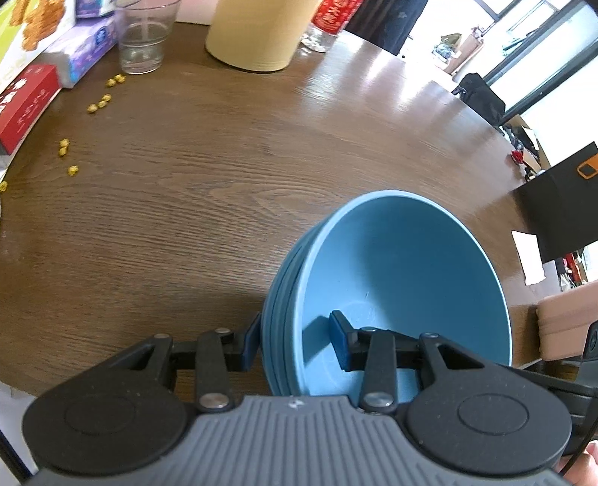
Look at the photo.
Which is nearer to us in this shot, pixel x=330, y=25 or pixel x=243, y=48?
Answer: It's pixel x=243, y=48.
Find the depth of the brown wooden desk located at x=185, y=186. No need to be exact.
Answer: That's 254 millimetres.
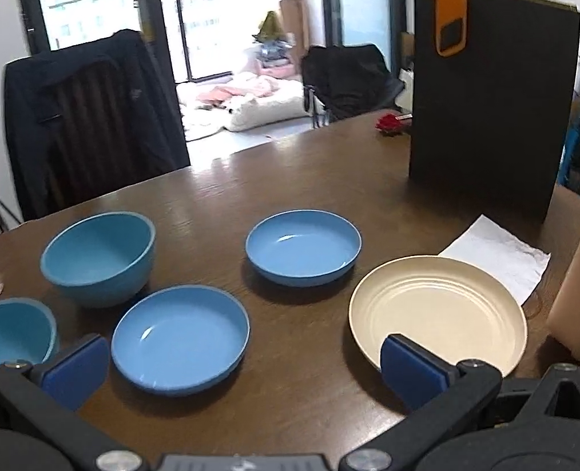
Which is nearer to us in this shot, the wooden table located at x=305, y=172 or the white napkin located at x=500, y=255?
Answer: It's the white napkin.
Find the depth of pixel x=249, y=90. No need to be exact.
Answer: That's 3433 millimetres.
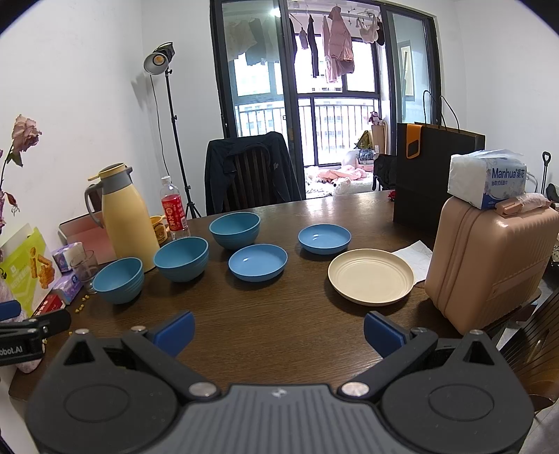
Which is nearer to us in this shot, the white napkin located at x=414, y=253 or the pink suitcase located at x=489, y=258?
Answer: It's the pink suitcase.
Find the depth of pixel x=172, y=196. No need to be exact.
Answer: That's 720 millimetres.
